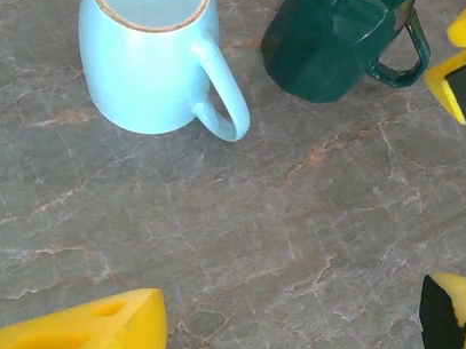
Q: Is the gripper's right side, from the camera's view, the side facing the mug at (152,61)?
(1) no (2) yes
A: (1) no
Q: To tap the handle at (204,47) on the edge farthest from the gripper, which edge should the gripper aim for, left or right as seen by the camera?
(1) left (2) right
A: (1) left
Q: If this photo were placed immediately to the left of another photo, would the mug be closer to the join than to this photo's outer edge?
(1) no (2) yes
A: (1) no
